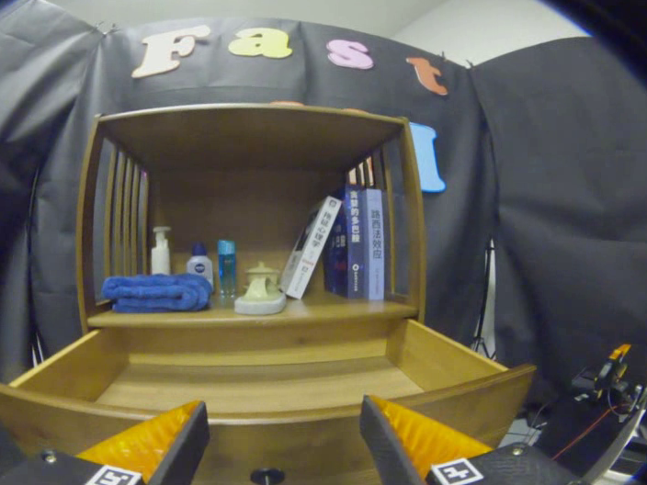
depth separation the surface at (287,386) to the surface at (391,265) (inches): 7.2
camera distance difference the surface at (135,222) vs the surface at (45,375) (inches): 16.2
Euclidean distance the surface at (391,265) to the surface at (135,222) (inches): 22.5
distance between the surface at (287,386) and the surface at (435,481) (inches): 15.7
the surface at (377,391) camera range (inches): 15.6
